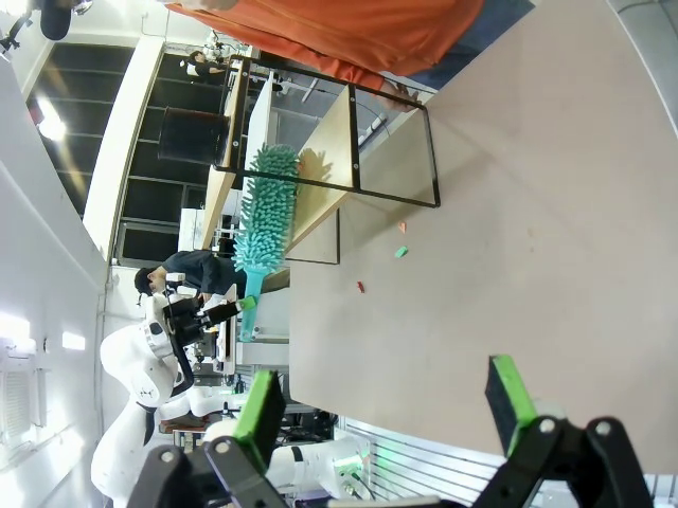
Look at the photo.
Q1. What's the depth of the spot at [652, 144] in this frame?
A: 41.3 cm
B: 28.1 cm
A1. B

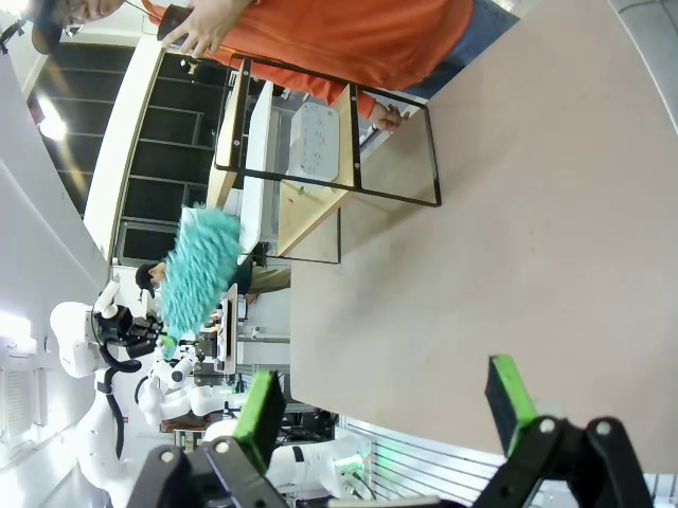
Q2. What's the depth of the spot at [464, 264] in this frame?
A: 251.6 cm
B: 54.9 cm
C: 117.5 cm
A2. B

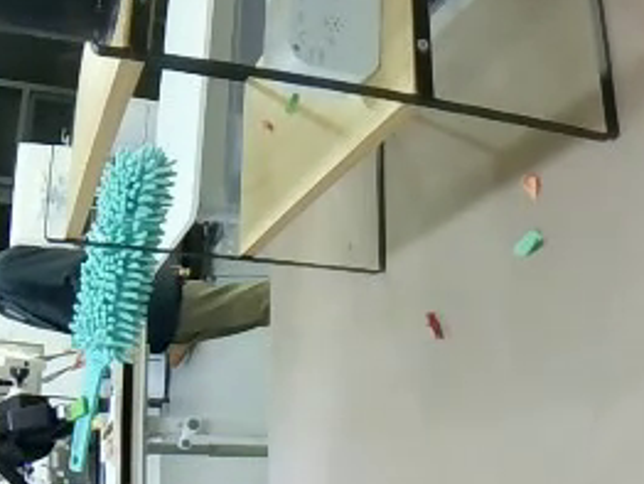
Q3. What's the depth of the spot at [431, 436] in this frame?
A: 23.7 cm
B: 44.1 cm
C: 81.9 cm
D: 12.8 cm
A3. C

